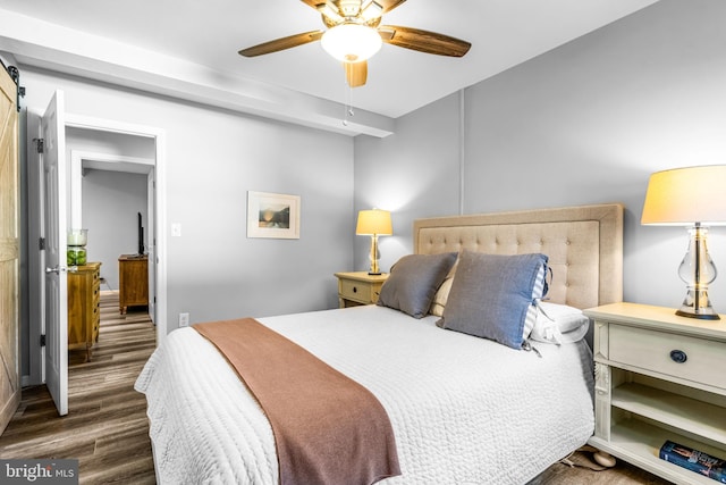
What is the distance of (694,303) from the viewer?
1.59 metres

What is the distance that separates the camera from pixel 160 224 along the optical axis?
3.03 metres

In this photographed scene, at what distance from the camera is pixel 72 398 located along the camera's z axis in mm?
2502

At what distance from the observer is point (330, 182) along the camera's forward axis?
4.06m

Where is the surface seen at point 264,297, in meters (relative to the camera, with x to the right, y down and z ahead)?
(-1.00, 0.55, 3.64)

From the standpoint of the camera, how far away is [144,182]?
7.33 m

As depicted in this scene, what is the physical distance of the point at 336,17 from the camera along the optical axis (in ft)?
5.36

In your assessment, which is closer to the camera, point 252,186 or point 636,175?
point 636,175

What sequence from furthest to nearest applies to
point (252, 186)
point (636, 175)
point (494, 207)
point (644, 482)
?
point (252, 186), point (494, 207), point (636, 175), point (644, 482)

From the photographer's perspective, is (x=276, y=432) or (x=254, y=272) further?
(x=254, y=272)

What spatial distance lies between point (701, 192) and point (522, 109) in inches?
51.8

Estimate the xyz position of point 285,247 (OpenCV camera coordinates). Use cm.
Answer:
(-82, 5, 377)

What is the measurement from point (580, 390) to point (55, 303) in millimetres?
3149

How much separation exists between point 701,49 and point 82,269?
182 inches

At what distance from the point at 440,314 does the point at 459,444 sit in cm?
110

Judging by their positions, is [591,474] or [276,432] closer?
[276,432]

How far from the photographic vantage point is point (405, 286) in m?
2.40

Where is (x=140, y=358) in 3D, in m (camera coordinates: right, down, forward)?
(-2.07, 1.07, 3.33)

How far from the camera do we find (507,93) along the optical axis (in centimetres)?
262

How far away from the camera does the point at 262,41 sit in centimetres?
230

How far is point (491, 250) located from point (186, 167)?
8.68 ft

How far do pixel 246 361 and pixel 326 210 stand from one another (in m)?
2.74

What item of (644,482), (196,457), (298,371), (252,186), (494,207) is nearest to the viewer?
(196,457)
